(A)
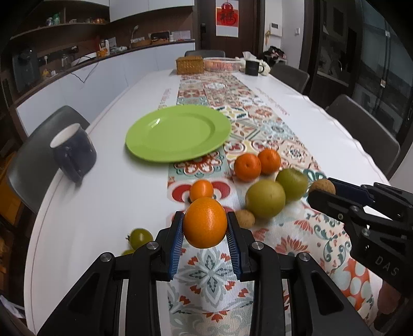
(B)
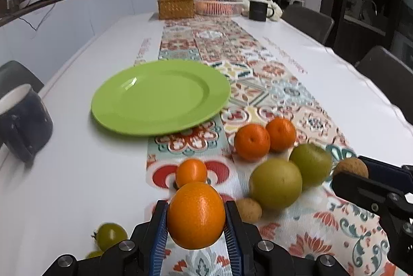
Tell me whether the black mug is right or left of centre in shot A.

left

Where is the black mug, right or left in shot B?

left

